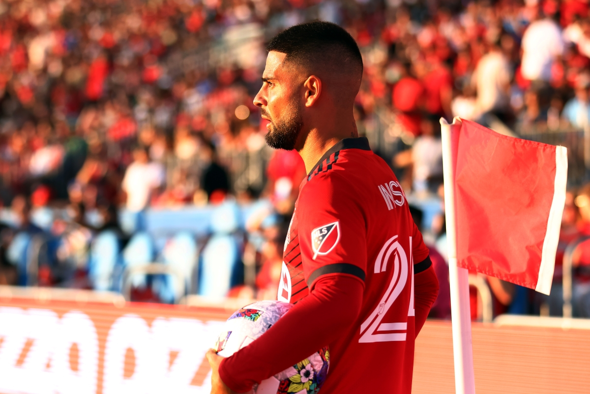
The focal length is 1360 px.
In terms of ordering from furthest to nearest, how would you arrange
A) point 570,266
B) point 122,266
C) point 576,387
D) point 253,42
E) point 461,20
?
point 253,42 → point 461,20 → point 122,266 → point 570,266 → point 576,387

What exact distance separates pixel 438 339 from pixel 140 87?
27.4 metres

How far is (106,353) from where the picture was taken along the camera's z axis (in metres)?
10.6

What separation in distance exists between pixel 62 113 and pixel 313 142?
31.7m

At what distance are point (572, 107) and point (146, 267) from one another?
6.91 meters

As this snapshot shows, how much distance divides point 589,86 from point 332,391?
13886mm

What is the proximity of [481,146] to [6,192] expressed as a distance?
77.2 ft

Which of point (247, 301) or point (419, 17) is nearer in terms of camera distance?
point (247, 301)

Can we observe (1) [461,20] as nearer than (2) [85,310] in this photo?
No

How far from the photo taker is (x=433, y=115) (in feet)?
58.5

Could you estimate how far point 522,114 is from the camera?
62.3 ft

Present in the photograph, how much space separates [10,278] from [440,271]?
989 cm

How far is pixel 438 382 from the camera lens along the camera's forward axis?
8430 millimetres

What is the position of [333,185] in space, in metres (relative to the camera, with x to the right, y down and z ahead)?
(0.11, -0.03, 3.91)

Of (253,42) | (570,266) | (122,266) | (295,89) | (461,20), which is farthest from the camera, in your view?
(253,42)

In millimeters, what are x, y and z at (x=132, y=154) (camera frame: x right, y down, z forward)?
(-3100, -805, 25969)

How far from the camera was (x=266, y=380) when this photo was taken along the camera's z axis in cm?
393

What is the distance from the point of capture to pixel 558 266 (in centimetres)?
1205

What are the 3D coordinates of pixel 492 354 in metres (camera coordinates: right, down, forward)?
(1.18, 0.94, 8.12)

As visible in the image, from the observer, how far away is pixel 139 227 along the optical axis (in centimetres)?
2058

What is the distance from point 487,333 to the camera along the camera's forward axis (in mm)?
8234

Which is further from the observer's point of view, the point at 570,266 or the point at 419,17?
the point at 419,17

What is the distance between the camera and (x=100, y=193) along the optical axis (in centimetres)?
2297
